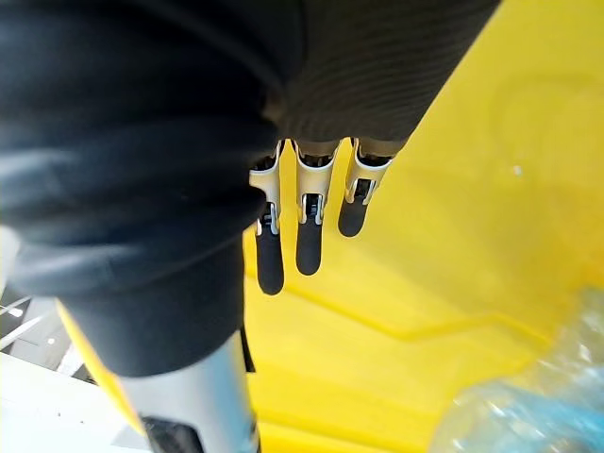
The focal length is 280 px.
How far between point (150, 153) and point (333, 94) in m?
0.043

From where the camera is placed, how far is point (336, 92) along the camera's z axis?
0.214ft

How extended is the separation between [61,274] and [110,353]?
2.2 centimetres

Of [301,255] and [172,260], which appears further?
[301,255]

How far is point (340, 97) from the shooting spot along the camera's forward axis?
0.067 metres

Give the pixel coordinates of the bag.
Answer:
(528,414)

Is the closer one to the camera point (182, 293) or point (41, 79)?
point (41, 79)

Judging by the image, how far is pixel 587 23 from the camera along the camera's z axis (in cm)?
16.8

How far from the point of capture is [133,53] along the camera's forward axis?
0.037m

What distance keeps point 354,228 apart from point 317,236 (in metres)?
0.020

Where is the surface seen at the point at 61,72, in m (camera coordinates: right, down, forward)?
(-0.029, -0.021, 0.035)

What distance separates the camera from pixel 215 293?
6.2 cm

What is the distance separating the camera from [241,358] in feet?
0.248

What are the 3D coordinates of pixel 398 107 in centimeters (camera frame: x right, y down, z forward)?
(2.7, -3.3, 7.2)

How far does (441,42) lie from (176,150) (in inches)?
2.10

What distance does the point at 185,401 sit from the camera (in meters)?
0.066

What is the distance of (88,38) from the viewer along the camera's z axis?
3.4 cm

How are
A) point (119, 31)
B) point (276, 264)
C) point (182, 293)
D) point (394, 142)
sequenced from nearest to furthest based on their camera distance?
point (119, 31)
point (182, 293)
point (394, 142)
point (276, 264)
